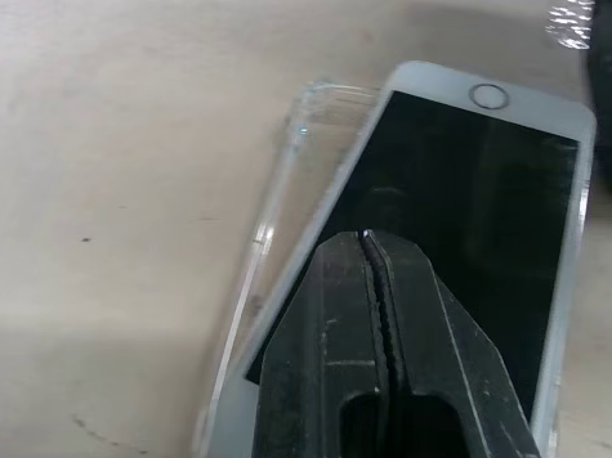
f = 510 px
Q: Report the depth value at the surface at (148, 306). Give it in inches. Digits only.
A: 4.3
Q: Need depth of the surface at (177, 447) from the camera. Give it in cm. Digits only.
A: 9.1
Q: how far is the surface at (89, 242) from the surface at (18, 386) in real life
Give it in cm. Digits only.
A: 3.5
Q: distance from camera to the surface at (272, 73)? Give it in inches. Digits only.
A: 6.4
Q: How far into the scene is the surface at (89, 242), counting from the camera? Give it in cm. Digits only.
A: 11.9
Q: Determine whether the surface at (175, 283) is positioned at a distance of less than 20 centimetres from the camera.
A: yes
